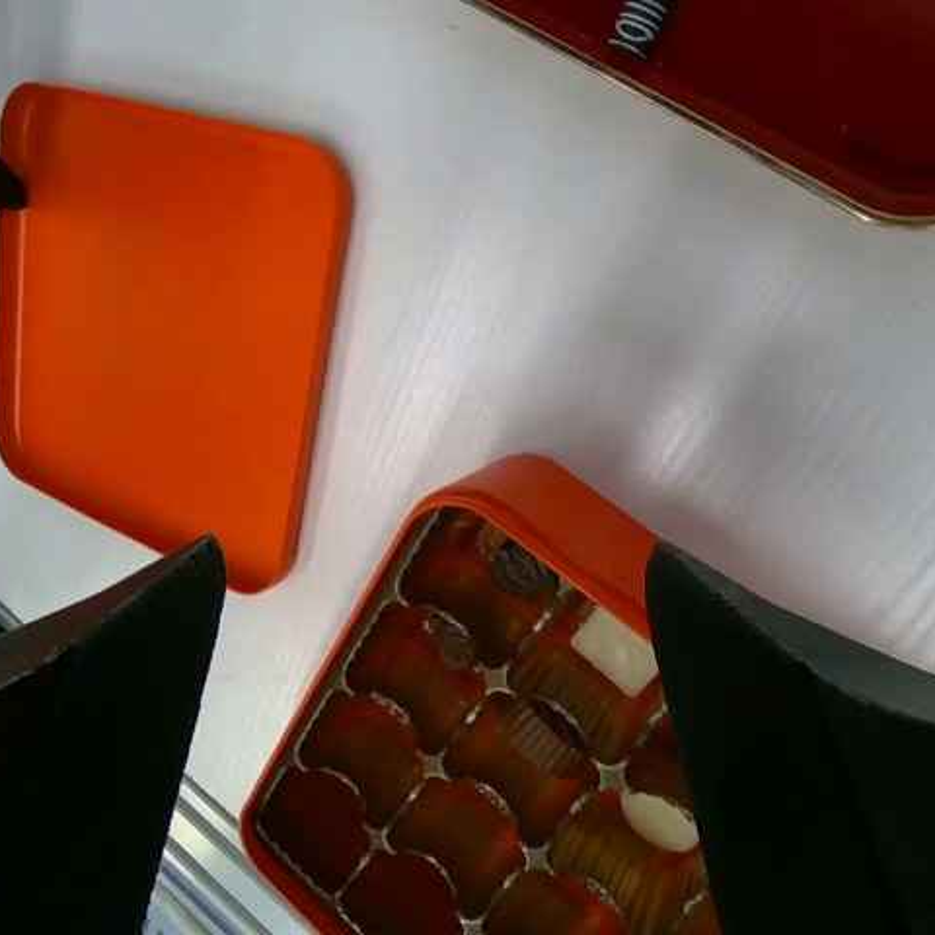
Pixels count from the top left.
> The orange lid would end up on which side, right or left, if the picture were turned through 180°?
right
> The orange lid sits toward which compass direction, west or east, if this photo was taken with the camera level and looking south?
east
